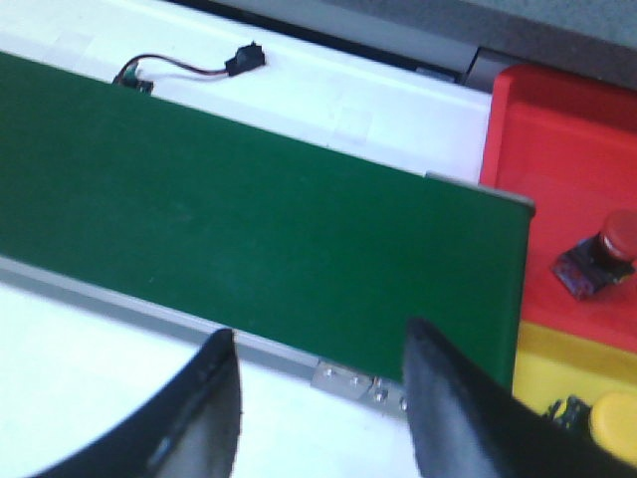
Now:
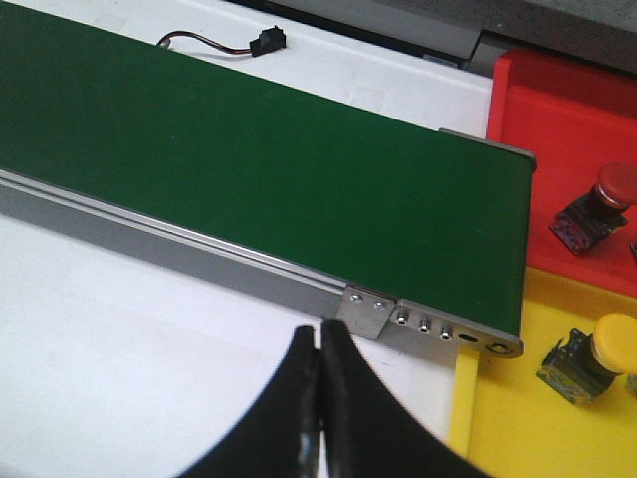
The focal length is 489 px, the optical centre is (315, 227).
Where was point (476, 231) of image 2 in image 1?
[465, 293]
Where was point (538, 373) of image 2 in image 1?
hidden
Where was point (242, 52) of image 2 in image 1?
[217, 72]
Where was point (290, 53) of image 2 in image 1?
[269, 71]
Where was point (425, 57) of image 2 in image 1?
[419, 71]
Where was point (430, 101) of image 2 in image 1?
[423, 123]
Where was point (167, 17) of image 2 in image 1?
[139, 33]
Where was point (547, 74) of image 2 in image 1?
[551, 91]
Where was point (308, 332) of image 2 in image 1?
on the gripper
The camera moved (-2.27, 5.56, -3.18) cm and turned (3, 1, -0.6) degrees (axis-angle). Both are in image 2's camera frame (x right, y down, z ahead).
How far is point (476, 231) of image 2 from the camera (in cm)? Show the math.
In image 1: (465, 293)
Lens distortion: small
Without the rotation = (465, 293) rotated by (-3, -1, 0.6) degrees = (456, 320)
Parallax in y = 320 - 231 = 89 px
Pixels from centre = 320 - 227 = 93 px
Depth = (focal length * move down - pixels from centre * move ahead) / parallax = (489 * 5.56 - 93 * (-3.18)) / 89 = (2718.84 - (-295.74)) / 89 = 3014.58 / 89 = 33.9 cm
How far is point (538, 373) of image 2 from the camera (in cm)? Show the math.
In image 1: hidden, so can't triangulate
Depth ~ 35.6 cm
